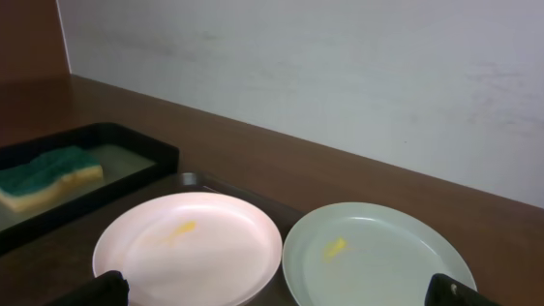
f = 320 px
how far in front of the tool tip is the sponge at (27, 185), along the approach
The approach-axis offset between the TCP and the sponge at (27, 185) is 258 mm.

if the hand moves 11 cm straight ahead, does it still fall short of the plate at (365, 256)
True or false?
true

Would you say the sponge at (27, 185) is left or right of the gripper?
Compared with the jaws, the sponge at (27, 185) is off to the left.

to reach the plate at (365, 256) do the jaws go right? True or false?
true

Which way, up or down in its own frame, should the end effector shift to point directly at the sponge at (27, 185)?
In the end effector's frame, the vertical direction toward the sponge at (27, 185) is down.

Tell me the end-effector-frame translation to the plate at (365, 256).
Using the gripper's own axes, the move from the fingertips to the plate at (365, 256) is 100 mm right, 160 mm down and 211 mm forward.

